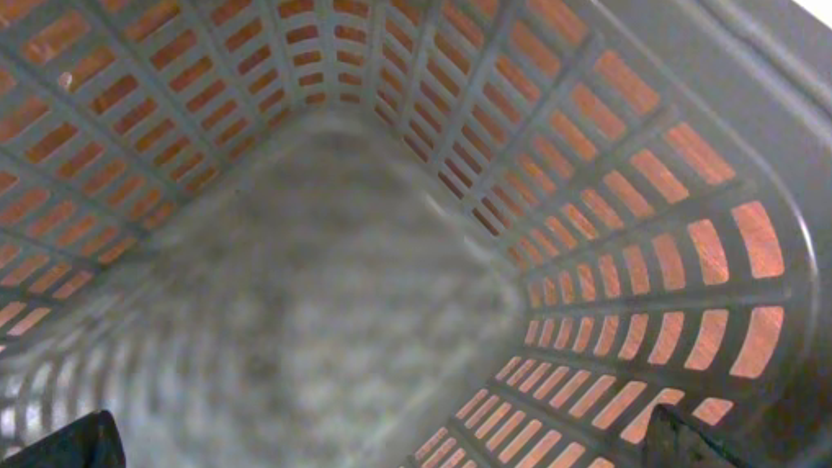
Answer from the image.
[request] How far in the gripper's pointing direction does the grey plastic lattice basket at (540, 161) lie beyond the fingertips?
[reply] 18.4cm.
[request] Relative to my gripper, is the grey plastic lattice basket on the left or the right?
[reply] Right.
